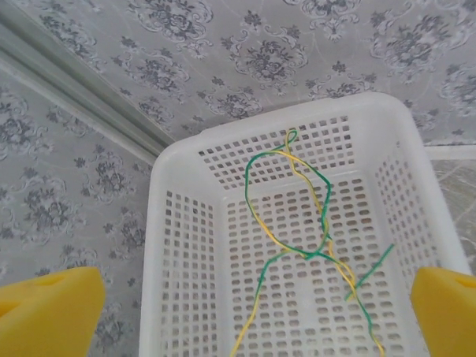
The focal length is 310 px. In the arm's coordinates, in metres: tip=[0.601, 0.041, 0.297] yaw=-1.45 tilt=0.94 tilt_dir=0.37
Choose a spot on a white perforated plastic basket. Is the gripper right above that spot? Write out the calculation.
White perforated plastic basket: at (206, 248)
Going straight down, the gripper lands at: (339, 309)
Offset right in the picture ≈ -0.143 m
Offset up in the picture ≈ 0.067 m
Picture right, in the arm's axes = (cos(yaw), sin(yaw)) = (cos(-1.45), sin(-1.45)) = (0.121, -0.993)
Picture up, in the arm's axes = (-sin(yaw), cos(yaw)) = (0.993, 0.121)
Move = offset right × picture right + offset up × picture up = -0.143 × (0.121, -0.993) + 0.067 × (0.993, 0.121) = (0.049, 0.150) m
New position = tip + move = (0.601, 0.041) + (0.049, 0.150) = (0.650, 0.191) m
Distance to move = √(0.049² + 0.150²) = 0.158 m
Lined up (within 0.02 m)? 0.158 ≥ 0.02, so no
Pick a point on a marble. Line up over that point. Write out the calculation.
Marble: at (470, 183)
Going straight down, the gripper lands at: (339, 309)
Offset right in the picture ≈ 0.151 m
Offset up in the picture ≈ 0.122 m
Picture right, in the arm's axes = (cos(yaw), sin(yaw)) = (cos(-1.45), sin(-1.45)) = (0.121, -0.993)
Picture up, in the arm's axes = (-sin(yaw), cos(yaw)) = (0.993, 0.121)
Move = offset right × picture right + offset up × picture up = 0.151 × (0.121, -0.993) + 0.122 × (0.993, 0.121) = (0.139, -0.135) m
New position = tip + move = (0.601, 0.041) + (0.139, -0.135) = (0.740, -0.094) m
Distance to move = √(0.139² + (-0.135)²) = 0.194 m
Lined up to begin with (within 0.02 m)? 0.194 ≥ 0.02, so no
